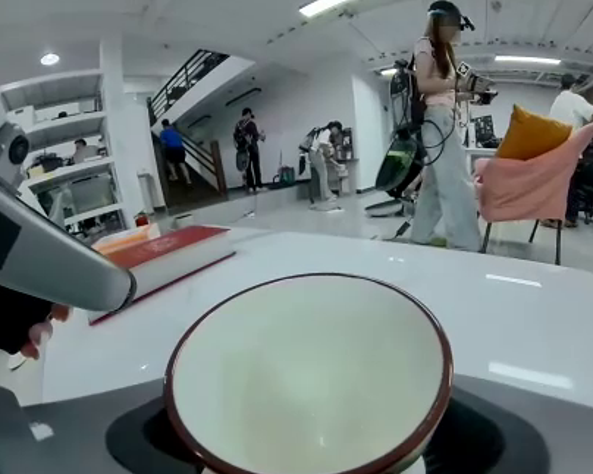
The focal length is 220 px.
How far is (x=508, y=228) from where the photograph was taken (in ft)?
4.966

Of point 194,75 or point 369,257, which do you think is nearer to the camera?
point 369,257

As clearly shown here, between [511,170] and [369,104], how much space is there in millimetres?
4353

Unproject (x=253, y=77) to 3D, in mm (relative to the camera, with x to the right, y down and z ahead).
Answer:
(-1007, -3601, 4475)

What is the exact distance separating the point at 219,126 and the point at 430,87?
613.5 cm

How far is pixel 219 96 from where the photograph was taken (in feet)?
16.620

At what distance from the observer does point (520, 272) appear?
0.690 feet

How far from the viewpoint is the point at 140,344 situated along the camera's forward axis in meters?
0.200

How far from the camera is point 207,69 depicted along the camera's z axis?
176.95 inches

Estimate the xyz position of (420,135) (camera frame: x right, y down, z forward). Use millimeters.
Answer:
(720, -617, 1155)

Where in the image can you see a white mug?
(307, 380)

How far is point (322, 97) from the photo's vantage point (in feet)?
13.622

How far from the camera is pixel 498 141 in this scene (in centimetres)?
198.3

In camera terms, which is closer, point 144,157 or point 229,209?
point 229,209

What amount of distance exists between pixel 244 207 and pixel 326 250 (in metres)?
3.194

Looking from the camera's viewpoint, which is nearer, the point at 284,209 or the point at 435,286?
the point at 435,286

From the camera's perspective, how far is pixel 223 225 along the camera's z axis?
3.103m

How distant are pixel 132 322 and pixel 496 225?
248.0cm
